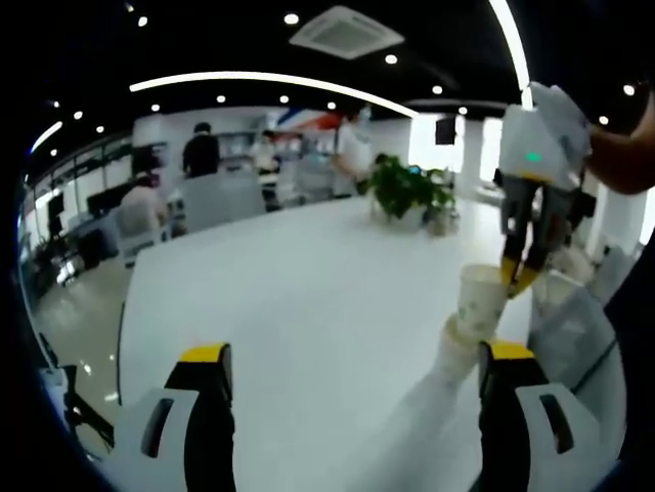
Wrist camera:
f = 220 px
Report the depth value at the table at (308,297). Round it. Its depth is about 47 centimeters.
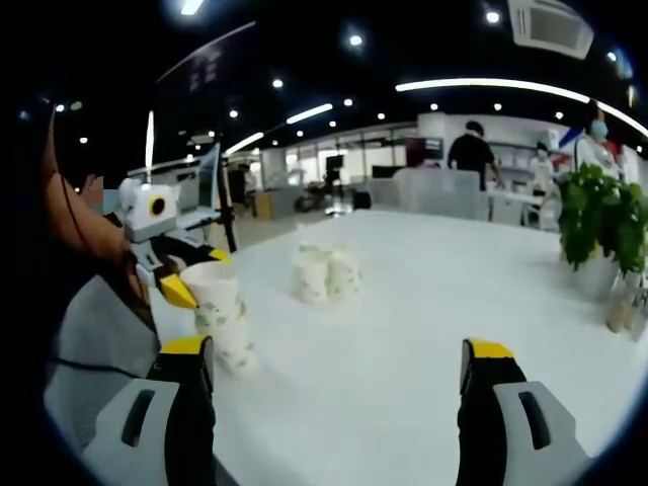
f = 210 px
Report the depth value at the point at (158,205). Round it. Its depth is about 20 centimeters.
